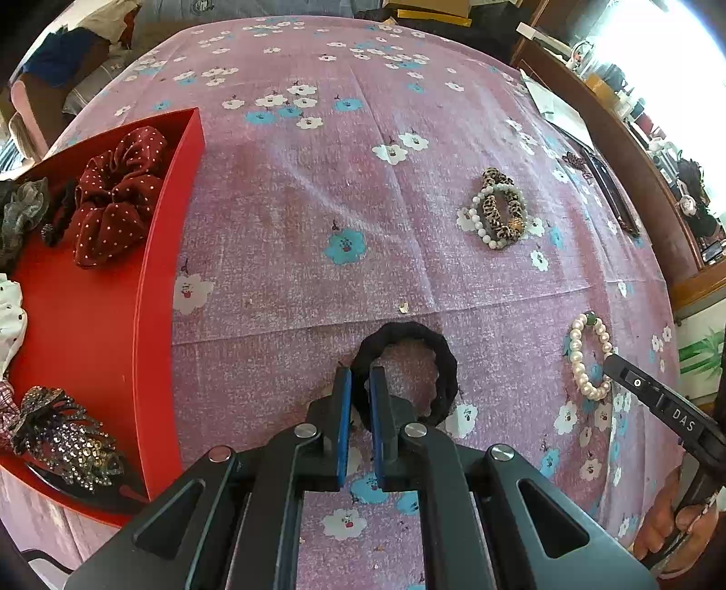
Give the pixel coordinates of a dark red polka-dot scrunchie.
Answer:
[116, 195]

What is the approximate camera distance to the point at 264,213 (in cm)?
14.8

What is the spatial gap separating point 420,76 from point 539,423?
37.7cm

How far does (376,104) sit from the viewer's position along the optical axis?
0.687 ft

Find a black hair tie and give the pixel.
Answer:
(404,370)

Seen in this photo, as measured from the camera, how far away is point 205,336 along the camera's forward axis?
12.0 cm

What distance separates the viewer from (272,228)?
146 millimetres

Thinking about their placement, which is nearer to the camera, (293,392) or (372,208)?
(293,392)

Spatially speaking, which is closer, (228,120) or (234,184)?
(234,184)

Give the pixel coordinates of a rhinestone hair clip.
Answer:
(64, 438)

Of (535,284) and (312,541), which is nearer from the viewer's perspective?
(312,541)

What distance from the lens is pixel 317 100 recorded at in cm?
19.8

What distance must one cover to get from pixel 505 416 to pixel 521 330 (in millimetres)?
56

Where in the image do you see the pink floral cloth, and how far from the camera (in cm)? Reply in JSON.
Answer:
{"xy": [295, 204], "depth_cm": 15.4}

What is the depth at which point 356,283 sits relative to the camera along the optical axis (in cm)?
14.4

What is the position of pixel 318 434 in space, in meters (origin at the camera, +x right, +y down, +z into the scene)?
(-0.013, 0.039, 0.076)

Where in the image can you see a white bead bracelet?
[499, 211]

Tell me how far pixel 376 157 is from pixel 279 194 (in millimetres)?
77

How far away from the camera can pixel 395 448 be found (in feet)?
0.236

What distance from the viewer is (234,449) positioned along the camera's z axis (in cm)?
10.5

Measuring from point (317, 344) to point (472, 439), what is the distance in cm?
9.5

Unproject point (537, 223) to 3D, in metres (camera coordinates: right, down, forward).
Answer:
(0.149, -0.068, 0.196)
